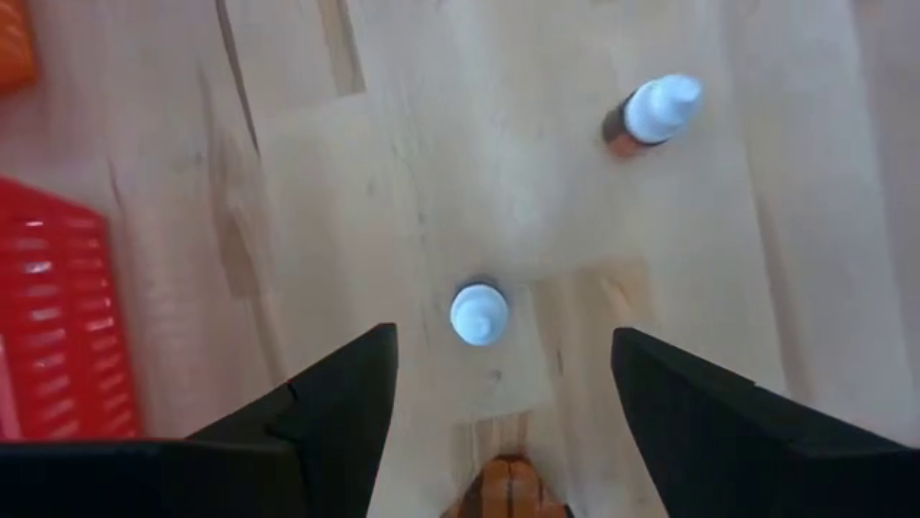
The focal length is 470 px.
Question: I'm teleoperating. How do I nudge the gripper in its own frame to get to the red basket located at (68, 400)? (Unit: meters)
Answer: 0.13 meters left; 0.03 meters down; 0.02 meters forward.

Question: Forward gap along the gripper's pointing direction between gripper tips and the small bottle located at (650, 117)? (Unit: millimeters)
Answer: Approximately 45 millimeters.

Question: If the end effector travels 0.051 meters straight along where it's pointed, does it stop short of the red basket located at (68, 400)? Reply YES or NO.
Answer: NO.

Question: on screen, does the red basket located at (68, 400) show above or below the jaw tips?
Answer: Below.

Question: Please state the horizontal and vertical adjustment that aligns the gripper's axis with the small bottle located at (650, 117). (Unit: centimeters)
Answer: 4 centimeters right; 5 centimeters up.

